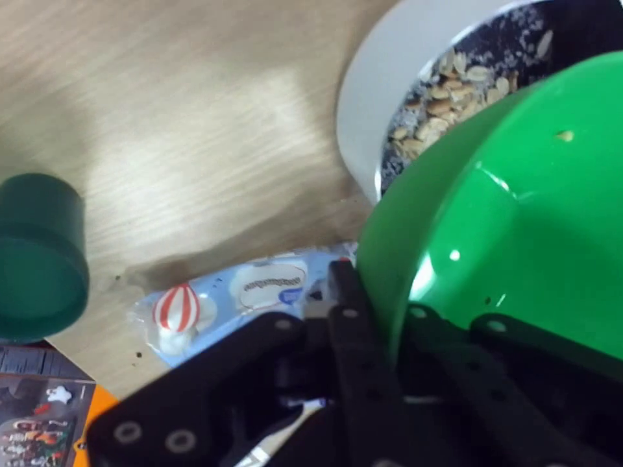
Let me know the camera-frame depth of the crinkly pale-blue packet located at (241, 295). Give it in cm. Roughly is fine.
The estimated depth of the crinkly pale-blue packet located at (241, 295) from the camera is 35 cm.

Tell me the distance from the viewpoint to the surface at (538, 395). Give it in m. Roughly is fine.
The surface at (538, 395) appears at a camera distance of 0.11 m.

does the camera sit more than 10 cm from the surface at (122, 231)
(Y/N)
Y

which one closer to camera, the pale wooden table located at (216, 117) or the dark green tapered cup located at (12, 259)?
Of the pale wooden table located at (216, 117) and the dark green tapered cup located at (12, 259), the lower depth value goes to the dark green tapered cup.

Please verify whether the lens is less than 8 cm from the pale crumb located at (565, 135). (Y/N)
N

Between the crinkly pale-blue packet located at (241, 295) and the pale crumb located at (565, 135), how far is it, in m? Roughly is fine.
As the crow flies, the pale crumb located at (565, 135) to the crinkly pale-blue packet located at (241, 295) is 0.24 m.

